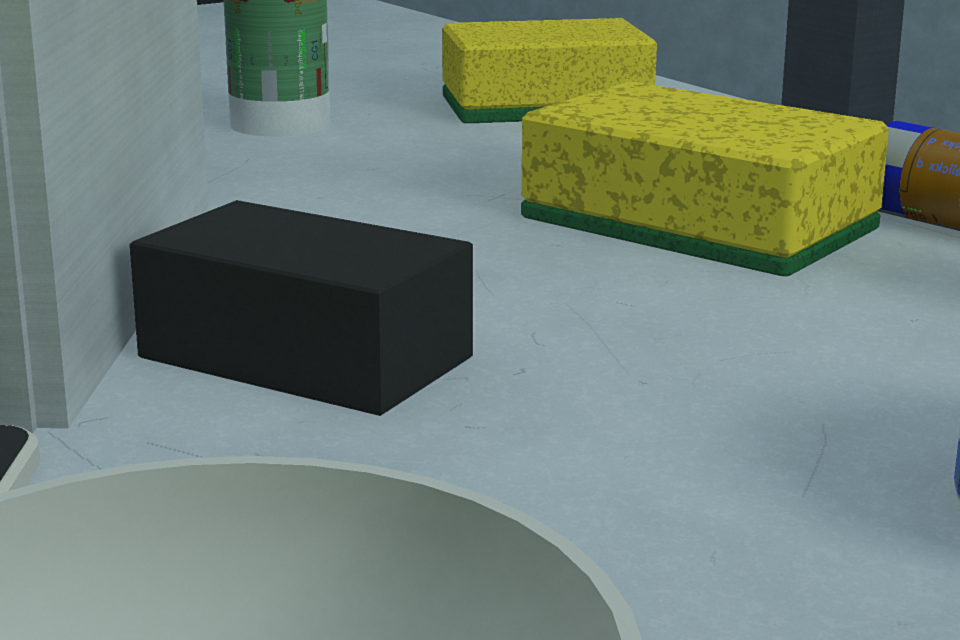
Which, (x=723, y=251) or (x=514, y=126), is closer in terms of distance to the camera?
(x=723, y=251)

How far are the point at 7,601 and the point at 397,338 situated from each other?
0.154 meters

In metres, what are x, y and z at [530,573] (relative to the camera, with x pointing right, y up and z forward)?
(0.008, -0.042, 0.270)

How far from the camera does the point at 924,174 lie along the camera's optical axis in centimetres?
55.4

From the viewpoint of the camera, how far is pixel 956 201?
0.547m

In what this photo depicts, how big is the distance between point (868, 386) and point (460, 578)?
7.43 inches

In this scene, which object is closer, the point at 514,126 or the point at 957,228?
the point at 957,228

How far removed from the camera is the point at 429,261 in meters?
0.423

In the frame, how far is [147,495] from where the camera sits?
0.291m

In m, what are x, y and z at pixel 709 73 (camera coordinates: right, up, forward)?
(0.518, 0.557, 3.667)

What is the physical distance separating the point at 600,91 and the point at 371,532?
33.5cm

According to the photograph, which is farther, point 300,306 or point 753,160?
point 753,160

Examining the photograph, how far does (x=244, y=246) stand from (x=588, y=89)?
0.309 m

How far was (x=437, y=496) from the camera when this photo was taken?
28.4 centimetres

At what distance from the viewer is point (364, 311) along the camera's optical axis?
15.96 inches

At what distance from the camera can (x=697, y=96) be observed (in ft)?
1.932

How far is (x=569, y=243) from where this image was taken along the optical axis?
0.549m
